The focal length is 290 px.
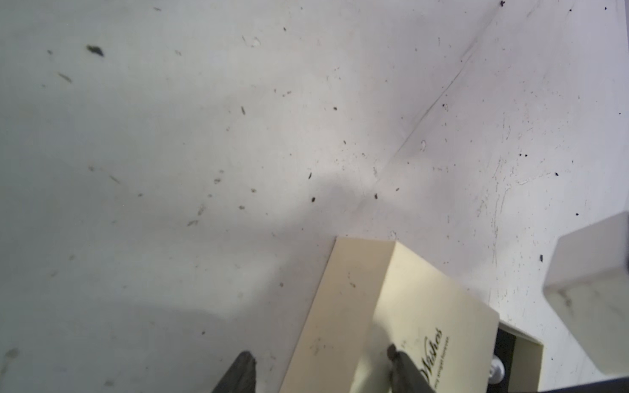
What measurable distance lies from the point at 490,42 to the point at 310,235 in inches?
7.80

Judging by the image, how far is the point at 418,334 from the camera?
102 mm

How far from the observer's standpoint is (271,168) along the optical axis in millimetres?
113

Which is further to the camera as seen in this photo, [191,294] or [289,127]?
[289,127]

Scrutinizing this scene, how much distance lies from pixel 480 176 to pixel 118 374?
21.1 cm

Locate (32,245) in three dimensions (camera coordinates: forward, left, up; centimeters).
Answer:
(7.8, 7.4, -1.2)

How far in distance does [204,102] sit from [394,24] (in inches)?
4.38

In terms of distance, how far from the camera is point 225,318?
102 millimetres

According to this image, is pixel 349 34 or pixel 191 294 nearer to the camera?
pixel 191 294

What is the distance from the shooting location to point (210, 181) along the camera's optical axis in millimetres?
101

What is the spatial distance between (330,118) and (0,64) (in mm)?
101

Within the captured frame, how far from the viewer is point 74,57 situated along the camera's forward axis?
85mm

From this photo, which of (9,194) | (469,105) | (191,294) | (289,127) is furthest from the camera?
(469,105)

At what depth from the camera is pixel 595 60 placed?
34.6 centimetres

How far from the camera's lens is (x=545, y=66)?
261 millimetres

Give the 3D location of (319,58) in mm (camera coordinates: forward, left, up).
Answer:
(127, -3, 56)

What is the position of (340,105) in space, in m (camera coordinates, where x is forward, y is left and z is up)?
(0.131, -0.012, 0.038)

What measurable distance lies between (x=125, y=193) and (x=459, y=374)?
138 mm

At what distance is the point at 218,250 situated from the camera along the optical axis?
0.10m

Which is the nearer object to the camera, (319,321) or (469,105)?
(319,321)

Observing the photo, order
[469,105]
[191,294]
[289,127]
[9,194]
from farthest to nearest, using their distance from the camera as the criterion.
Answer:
1. [469,105]
2. [289,127]
3. [191,294]
4. [9,194]

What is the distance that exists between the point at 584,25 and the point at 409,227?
1.240 ft

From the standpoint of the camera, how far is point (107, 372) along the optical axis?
84 millimetres
